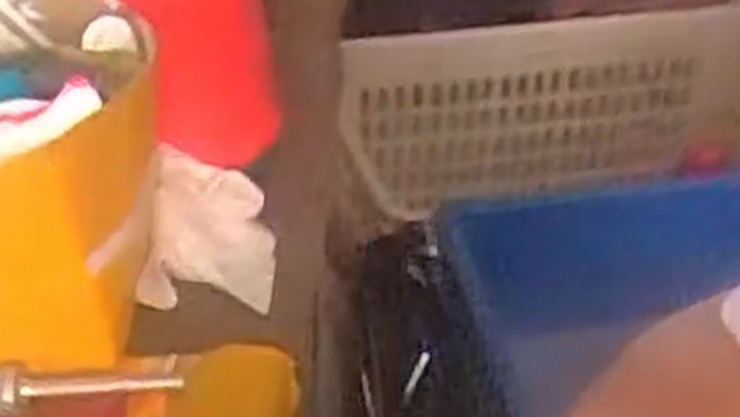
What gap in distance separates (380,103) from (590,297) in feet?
1.349

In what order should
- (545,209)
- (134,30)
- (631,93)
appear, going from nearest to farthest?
(134,30), (545,209), (631,93)

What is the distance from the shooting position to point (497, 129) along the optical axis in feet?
4.769

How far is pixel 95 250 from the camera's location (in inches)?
16.55

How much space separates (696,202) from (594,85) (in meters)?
0.355

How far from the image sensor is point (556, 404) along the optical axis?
3.509 ft

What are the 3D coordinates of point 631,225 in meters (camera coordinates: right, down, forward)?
(0.226, 0.015, 1.094)

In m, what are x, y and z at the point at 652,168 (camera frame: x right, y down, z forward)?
(0.335, -0.048, 1.500)

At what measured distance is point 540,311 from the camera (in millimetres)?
1072

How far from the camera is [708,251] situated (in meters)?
1.131

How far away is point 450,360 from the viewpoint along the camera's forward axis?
3.437 ft

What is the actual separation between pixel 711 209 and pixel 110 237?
0.795 meters

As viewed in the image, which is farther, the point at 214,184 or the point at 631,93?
the point at 631,93

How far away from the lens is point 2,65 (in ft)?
1.492

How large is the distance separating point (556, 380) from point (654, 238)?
6.01 inches

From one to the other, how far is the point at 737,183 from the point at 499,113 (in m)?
0.386

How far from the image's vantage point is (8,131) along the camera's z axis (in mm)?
425

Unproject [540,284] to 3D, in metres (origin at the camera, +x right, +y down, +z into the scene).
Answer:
(0.145, 0.065, 1.071)

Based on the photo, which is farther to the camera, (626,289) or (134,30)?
(626,289)

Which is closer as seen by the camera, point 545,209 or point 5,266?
point 5,266

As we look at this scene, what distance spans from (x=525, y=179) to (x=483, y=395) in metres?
0.450

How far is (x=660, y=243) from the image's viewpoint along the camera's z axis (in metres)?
1.106

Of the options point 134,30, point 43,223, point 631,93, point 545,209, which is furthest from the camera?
point 631,93
